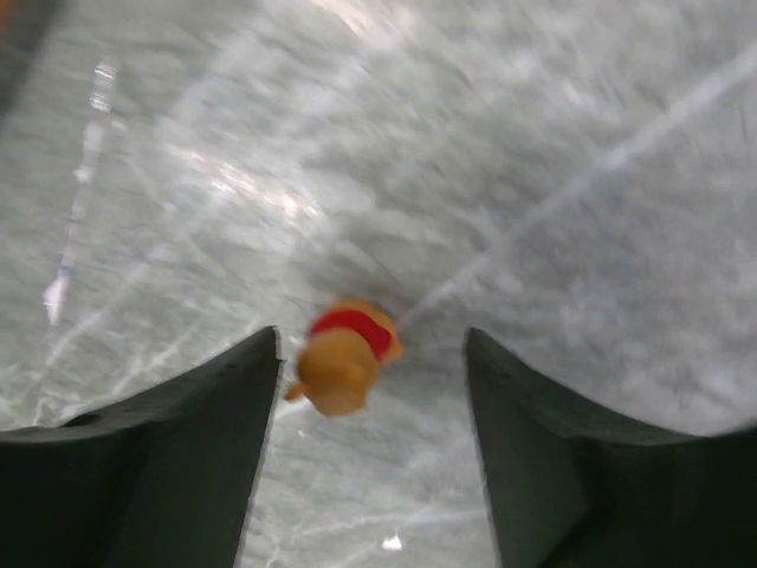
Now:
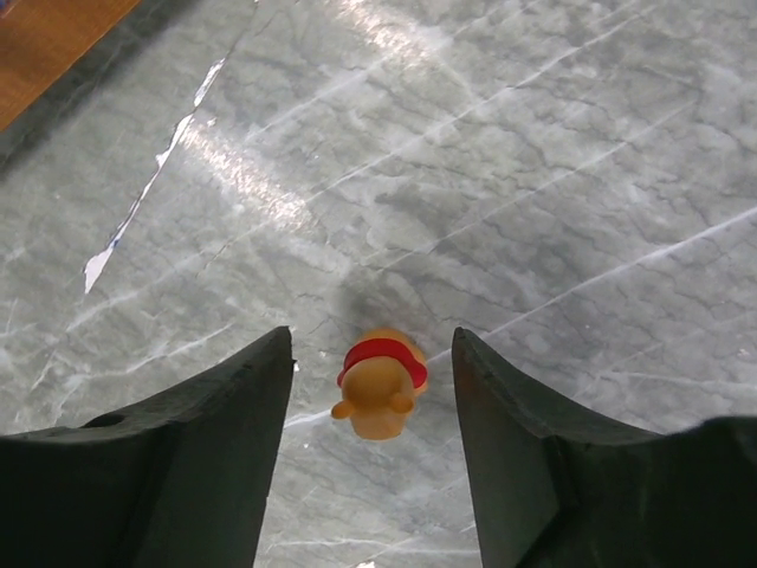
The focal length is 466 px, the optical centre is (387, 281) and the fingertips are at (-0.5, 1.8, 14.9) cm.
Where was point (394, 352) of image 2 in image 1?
[350, 321]
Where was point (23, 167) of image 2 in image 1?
out of view
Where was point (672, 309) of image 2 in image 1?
[647, 215]
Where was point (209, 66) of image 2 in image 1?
[98, 66]
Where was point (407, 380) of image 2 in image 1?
[363, 347]
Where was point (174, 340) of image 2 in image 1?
[147, 353]
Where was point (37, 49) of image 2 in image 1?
out of view
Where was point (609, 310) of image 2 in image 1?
[577, 230]
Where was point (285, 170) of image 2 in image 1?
[204, 158]
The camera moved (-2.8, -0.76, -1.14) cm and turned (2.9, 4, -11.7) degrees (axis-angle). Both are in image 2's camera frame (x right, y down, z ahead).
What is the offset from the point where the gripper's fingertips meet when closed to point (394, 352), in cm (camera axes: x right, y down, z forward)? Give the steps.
Same point in image 1: (350, 321)
Lens distortion: small
Corrected for the turn = (350, 321) rotated by (-2.9, -4, 11.7) degrees = (307, 333)
Disparity in x = 307 − 394 = -87 px
Pixels from centre = 307 − 387 = -80 px
Depth = (focal length × move right − pixels from centre × move ahead) ÷ disparity = (466 × (-2.8) − (-80) × (-1.14)) ÷ (-87) = (-1304.8 − 91.2) ÷ (-87) = -1396 ÷ (-87) = 16.0 cm
Right of the camera = (x − centre x) × depth ÷ focal length = (394 − 387) × 16.0 ÷ 466 = 0.2 cm
Down from the camera = (y − centre y) × depth ÷ focal length = (352 − 281) × 16.0 ÷ 466 = 2.4 cm
Offset = (right, down, depth) − fingertips = (0.2, 2.4, 16.0) − (-0.5, 1.8, 14.9) = (0.7, 0.6, 1.1) cm
Between the fingers? maybe
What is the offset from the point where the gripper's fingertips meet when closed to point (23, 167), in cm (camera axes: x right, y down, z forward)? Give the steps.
Same point in image 1: out of view, so can't triangulate
Depth by eye ≈ 17.9 cm
Right of the camera ≈ -14.2 cm
Down from the camera ≈ -4.4 cm
Offset = (right, down, depth) − fingertips = (-14.2, -4.4, 17.9) − (-0.5, 1.8, 14.9) = (-13.7, -6.2, 3.0) cm
Between the fingers? no
